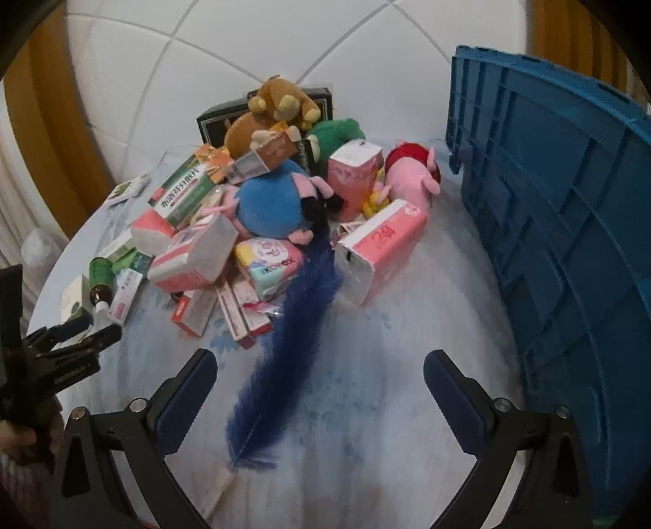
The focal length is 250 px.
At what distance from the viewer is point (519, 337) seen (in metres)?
0.218

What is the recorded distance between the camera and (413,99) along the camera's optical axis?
1.761ft

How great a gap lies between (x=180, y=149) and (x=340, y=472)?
2.958ft

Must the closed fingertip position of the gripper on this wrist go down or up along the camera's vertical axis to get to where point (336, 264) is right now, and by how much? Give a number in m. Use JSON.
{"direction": "up", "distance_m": 0.051}

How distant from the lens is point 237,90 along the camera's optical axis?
0.526m

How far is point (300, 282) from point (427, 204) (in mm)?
206

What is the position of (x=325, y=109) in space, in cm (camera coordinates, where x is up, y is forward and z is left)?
(32.2, 40.4, -1.0)

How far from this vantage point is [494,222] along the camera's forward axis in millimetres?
253

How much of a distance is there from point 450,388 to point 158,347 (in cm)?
33.9

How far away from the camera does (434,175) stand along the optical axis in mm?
372

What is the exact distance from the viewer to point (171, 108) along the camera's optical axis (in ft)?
1.759

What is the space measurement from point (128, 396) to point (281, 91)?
48.2cm

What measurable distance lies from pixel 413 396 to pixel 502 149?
0.276 m

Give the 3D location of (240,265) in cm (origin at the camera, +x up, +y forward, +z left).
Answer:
(1.6, 31.1, 10.2)

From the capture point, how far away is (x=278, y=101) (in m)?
0.299

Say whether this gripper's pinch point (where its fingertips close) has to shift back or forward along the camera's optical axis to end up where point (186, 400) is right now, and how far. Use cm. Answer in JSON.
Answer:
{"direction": "back", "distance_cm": 5.6}

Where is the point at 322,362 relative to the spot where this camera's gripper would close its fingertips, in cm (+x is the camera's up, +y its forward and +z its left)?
(-5.5, 12.8, -0.2)

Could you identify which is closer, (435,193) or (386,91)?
(435,193)

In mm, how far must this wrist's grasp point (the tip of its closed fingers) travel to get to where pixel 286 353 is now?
146

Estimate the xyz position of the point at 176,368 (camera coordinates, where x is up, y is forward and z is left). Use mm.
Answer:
(-113, 260, 178)

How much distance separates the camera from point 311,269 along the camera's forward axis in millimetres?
301

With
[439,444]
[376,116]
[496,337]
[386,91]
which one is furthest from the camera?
[376,116]

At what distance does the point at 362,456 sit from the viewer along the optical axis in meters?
0.192

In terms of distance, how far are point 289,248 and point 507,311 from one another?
11.87 inches

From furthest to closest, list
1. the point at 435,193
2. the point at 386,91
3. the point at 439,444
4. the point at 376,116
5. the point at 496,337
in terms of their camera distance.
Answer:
the point at 376,116 → the point at 386,91 → the point at 435,193 → the point at 496,337 → the point at 439,444

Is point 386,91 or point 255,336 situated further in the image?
point 386,91
